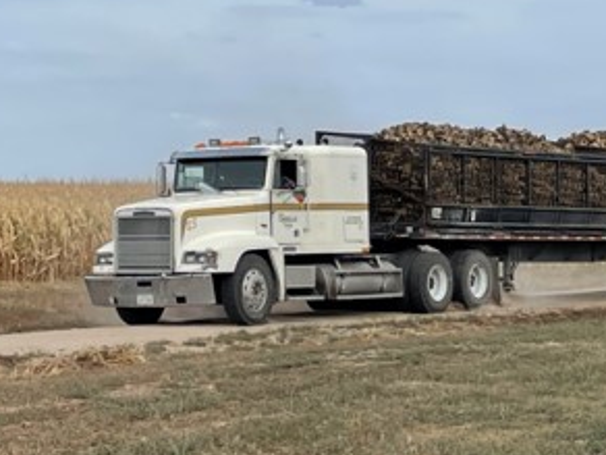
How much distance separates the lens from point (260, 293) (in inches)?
867

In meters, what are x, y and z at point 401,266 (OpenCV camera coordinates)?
(1.64, 0.65, 23.97)

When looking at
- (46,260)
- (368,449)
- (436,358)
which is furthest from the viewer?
(46,260)

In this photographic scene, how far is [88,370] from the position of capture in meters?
15.5

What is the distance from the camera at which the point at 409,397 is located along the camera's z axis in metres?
12.3

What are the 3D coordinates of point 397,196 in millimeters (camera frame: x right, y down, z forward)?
(1581, -520, 24162)

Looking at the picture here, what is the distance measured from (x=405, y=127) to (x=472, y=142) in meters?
1.24

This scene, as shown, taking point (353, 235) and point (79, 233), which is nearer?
point (353, 235)

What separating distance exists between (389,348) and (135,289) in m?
5.65

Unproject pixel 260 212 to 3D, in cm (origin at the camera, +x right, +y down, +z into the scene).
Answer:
(-65, -22, 2242)

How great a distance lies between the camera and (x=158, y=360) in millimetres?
16511

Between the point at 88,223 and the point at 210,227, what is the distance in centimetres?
1077

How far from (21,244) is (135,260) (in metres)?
9.36

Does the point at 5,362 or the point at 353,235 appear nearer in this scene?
the point at 5,362

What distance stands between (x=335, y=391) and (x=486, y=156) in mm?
12447

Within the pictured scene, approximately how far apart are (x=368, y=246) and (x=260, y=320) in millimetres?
2615

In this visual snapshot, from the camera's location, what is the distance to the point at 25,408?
12199mm

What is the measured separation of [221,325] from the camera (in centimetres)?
2234

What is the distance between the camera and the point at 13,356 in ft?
55.9

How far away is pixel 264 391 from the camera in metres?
13.0

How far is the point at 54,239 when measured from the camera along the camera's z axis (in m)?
31.0

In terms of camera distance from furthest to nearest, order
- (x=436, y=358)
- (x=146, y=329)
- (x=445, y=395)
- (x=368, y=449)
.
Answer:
(x=146, y=329), (x=436, y=358), (x=445, y=395), (x=368, y=449)

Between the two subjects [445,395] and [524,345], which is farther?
[524,345]
